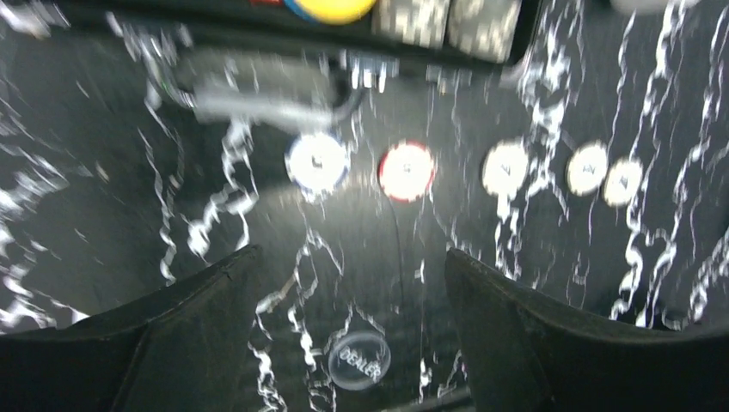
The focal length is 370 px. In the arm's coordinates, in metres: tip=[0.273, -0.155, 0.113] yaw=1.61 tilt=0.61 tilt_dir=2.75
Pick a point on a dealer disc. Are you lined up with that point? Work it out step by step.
Dealer disc: pixel (317, 156)
Where the gripper would land if lowered straight down: (310, 189)
Offset right in the image ≈ 0.005 m
Offset up in the image ≈ 0.021 m
Image right, in the arm's axes = (cos(yaw), sin(yaw)) = (cos(1.61), sin(1.61)) = (-0.039, 0.999)
Image up, in the arm's axes = (-sin(yaw), cos(yaw)) = (-0.999, -0.039)
Move = offset right × image right + offset up × image up = 0.005 × (-0.039, 0.999) + 0.021 × (-0.999, -0.039) = (-0.021, 0.004) m
New position = tip + move = (0.273, -0.155) + (-0.021, 0.004) = (0.252, -0.151) m
Length of the move = √((-0.021)² + 0.004²) = 0.021 m
Lined up (within 0.02 m)? 0.021 ≥ 0.02, so no
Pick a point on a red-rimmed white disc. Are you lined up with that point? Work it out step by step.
Red-rimmed white disc: pixel (408, 163)
Where the gripper would land if lowered straight down: (310, 189)
Offset right in the image ≈ 0.067 m
Offset up in the image ≈ 0.013 m
Image right, in the arm's axes = (cos(yaw), sin(yaw)) = (cos(1.61), sin(1.61)) = (-0.039, 0.999)
Image up, in the arm's axes = (-sin(yaw), cos(yaw)) = (-0.999, -0.039)
Move = offset right × image right + offset up × image up = 0.067 × (-0.039, 0.999) + 0.013 × (-0.999, -0.039) = (-0.016, 0.066) m
New position = tip + move = (0.273, -0.155) + (-0.016, 0.066) = (0.257, -0.089) m
Length of the move = √((-0.016)² + 0.066²) = 0.068 m
Lined up (within 0.02 m)? 0.068 ≥ 0.02, so no
